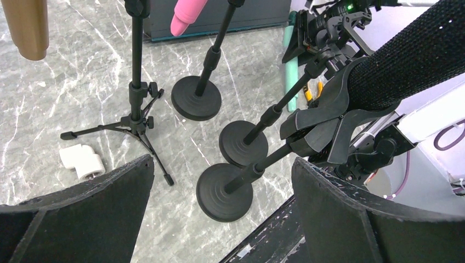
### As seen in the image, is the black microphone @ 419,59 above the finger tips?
Yes.

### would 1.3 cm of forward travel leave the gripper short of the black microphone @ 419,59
Yes

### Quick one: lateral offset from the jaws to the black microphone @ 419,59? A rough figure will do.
It's 0.11 m to the right.

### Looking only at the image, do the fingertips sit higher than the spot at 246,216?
Yes.

